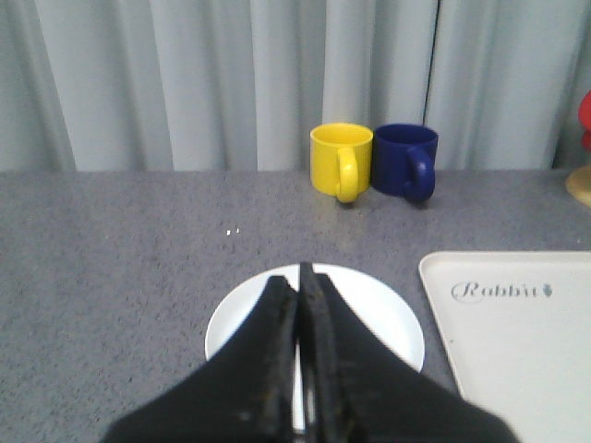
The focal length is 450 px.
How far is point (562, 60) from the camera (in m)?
0.619
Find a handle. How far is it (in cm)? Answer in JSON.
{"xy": [347, 185], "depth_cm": 58.6}
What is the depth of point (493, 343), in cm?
39.7
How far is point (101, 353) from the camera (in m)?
0.402
